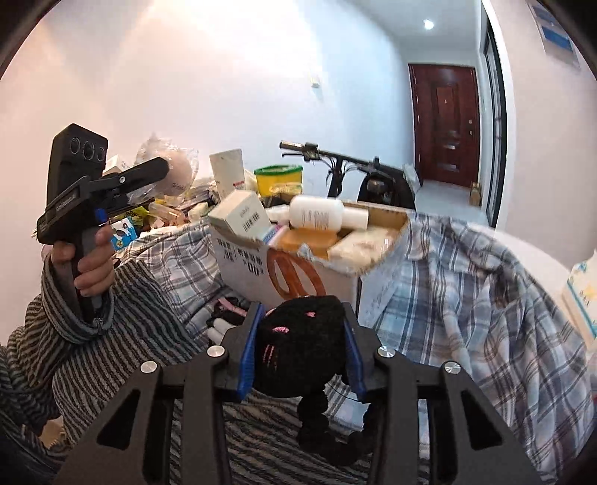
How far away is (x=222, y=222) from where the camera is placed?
239mm

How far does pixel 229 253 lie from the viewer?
0.259 metres

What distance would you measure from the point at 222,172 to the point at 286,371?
0.510 m

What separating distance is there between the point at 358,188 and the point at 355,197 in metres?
0.084

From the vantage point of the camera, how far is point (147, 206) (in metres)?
0.569

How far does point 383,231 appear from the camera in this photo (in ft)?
0.782

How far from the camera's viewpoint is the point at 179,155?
0.165 meters

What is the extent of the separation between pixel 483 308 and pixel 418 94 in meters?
4.136

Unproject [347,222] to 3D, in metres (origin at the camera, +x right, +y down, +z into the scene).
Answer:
(0.057, -0.030, 0.254)

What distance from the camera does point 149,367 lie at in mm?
60

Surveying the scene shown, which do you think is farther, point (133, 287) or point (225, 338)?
point (133, 287)

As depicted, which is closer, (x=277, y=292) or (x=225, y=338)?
(x=225, y=338)

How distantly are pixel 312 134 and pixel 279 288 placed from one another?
1348 millimetres

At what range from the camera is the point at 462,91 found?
88.41 inches

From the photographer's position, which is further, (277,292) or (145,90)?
(145,90)

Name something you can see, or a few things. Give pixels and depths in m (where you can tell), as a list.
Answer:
- white cardboard box [261, 269]: 0.222 m
- small white carton [243, 216]: 0.250 m
- white bottle [317, 213]: 0.250 m
- sponge packet [179, 172]: 0.168 m
- scooter [373, 179]
- blue plaid cloth [466, 291]: 0.239 m

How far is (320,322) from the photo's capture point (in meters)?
0.096

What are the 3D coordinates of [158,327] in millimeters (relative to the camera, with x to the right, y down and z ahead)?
(-135, 76, 186)
